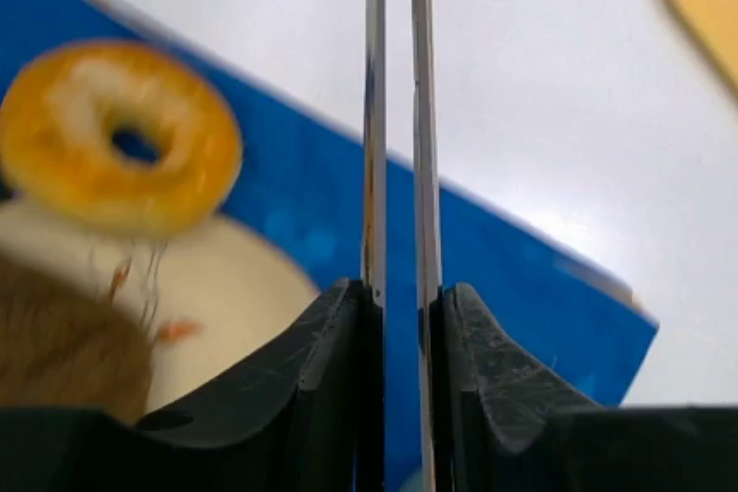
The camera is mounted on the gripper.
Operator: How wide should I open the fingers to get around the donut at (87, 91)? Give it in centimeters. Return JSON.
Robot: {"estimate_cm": 8.8}
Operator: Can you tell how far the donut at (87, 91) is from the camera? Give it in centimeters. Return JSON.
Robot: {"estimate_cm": 25.8}
